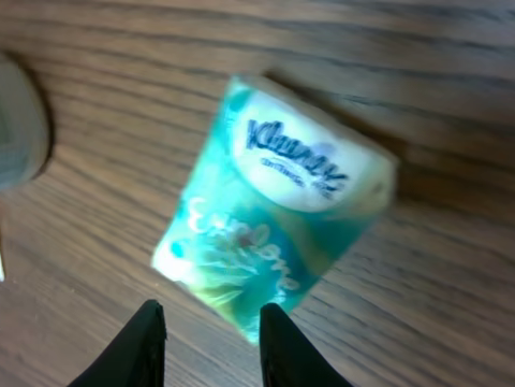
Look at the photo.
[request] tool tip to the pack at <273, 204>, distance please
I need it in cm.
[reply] 3.4 cm.
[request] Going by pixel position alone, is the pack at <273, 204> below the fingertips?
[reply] No.
